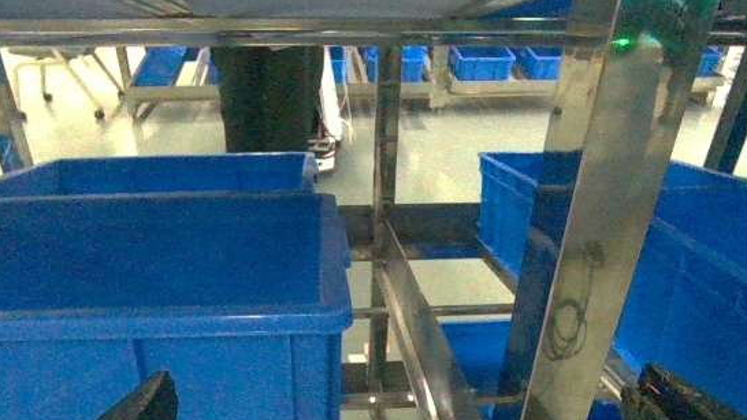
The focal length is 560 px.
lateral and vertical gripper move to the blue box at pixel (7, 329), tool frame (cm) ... left 21.8, down 13.7
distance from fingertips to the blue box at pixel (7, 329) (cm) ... 31.9
